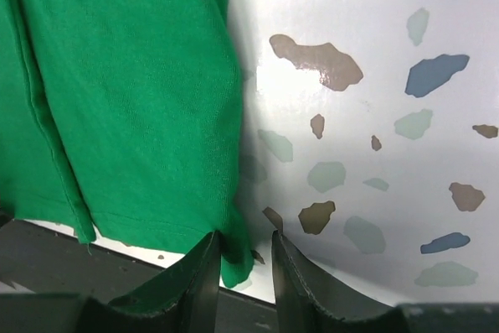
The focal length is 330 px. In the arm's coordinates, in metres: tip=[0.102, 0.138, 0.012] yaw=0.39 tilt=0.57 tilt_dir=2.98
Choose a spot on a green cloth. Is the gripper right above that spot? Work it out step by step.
Green cloth: at (120, 83)
Spot straight below the gripper: (245, 237)
Gap right in the picture ≈ -0.059 m
Gap up in the picture ≈ 0.062 m
Picture right, in the arm's axes = (cos(yaw), sin(yaw)) = (cos(0.39), sin(0.39)) = (0.925, 0.380)
Picture up, in the arm's axes = (-sin(yaw), cos(yaw)) = (-0.380, 0.925)
Move = gap right × picture right + gap up × picture up = -0.059 × (0.925, 0.380) + 0.062 × (-0.380, 0.925) = (-0.078, 0.035) m
Target = tip + move = (0.102, 0.138) + (-0.078, 0.035) = (0.024, 0.173) m
Distance to move = √((-0.078)² + 0.035²) = 0.085 m
Lined up (within 0.02 m)? 0.085 ≥ 0.02, so no
